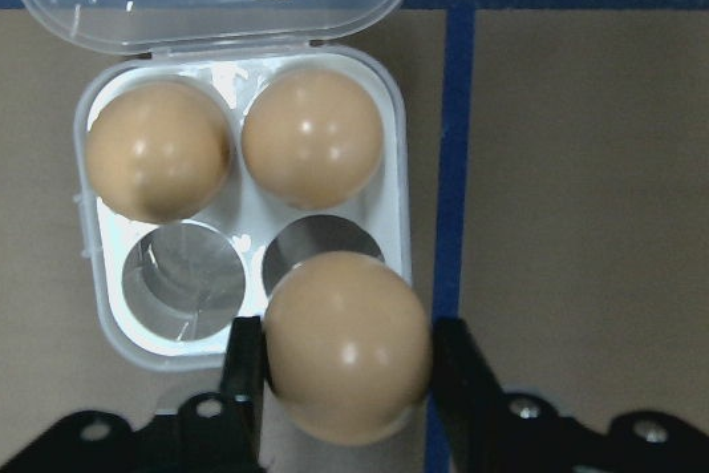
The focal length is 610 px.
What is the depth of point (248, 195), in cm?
19.7
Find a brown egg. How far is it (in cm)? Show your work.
Position in the image: (347, 326)
Opposite edges: (347, 253), (347, 444)
Size in the image = 444 − 253 = 191 px
True size ≈ 4.4 cm
Distance = focal length × true size ÷ size in the image = 610 × 4.4 ÷ 191 = 14.1 cm
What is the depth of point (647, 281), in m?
0.227
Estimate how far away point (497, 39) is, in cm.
21.3
